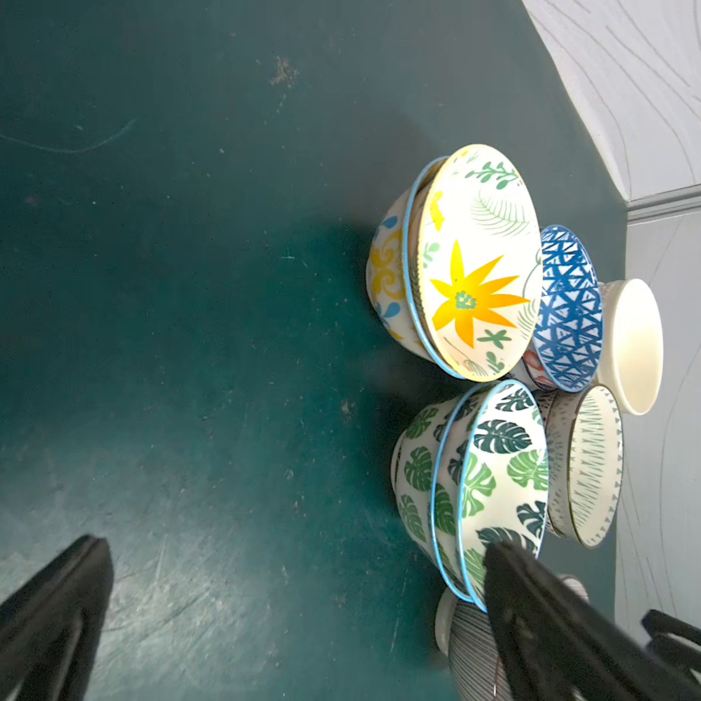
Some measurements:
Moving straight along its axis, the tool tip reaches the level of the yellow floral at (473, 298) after 18.3 cm.
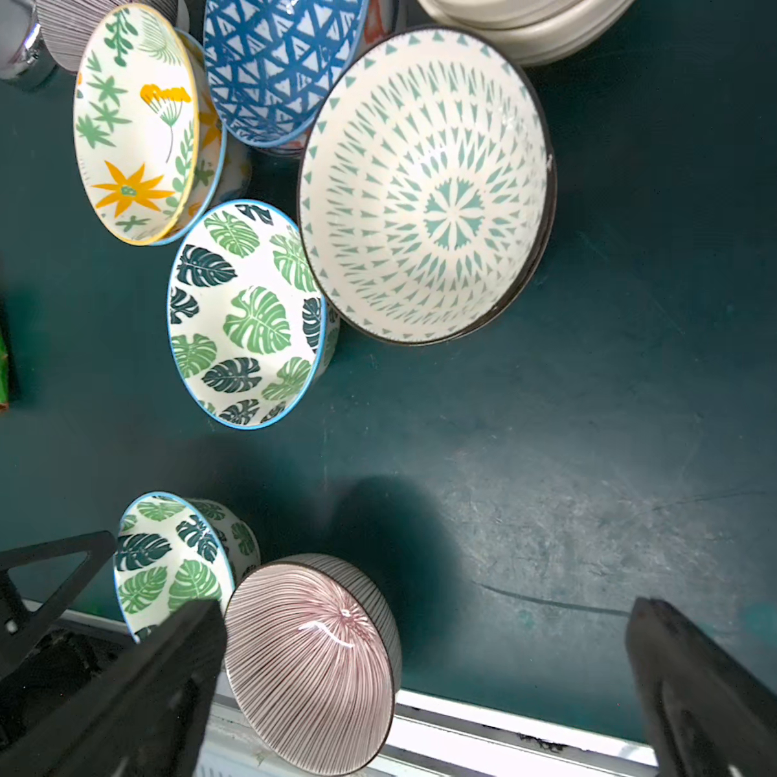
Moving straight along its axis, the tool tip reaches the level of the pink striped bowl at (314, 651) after 11.1 cm.
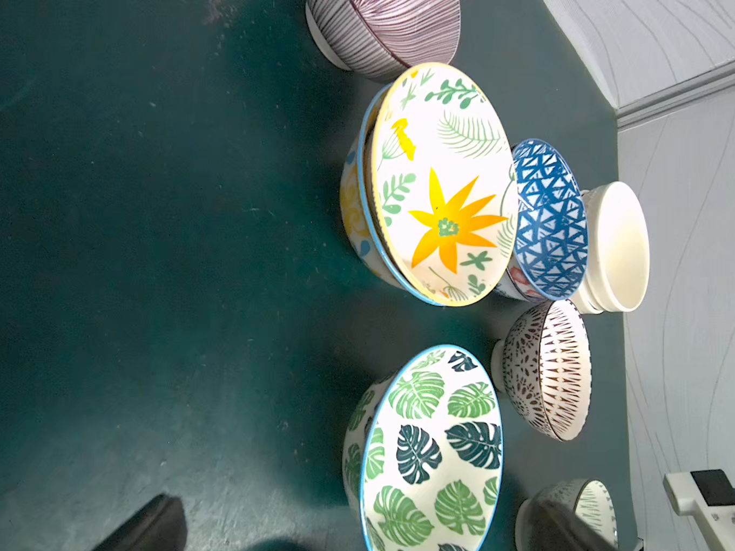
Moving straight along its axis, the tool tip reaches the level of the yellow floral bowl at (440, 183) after 18.9 cm.
